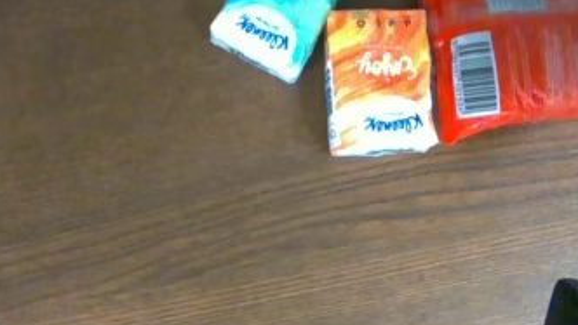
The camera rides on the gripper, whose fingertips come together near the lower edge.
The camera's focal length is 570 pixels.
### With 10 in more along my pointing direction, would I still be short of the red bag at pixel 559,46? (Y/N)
N

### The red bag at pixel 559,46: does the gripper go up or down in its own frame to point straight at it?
Down

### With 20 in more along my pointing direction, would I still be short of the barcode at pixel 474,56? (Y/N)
N

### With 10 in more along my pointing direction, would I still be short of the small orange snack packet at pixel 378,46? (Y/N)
N

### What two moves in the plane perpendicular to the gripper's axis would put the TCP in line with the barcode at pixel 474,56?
Right: 10.5 cm, down: 2.9 cm

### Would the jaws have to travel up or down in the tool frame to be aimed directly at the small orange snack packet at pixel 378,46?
Down

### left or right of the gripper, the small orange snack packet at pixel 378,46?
Right

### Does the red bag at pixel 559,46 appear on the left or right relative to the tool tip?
Right

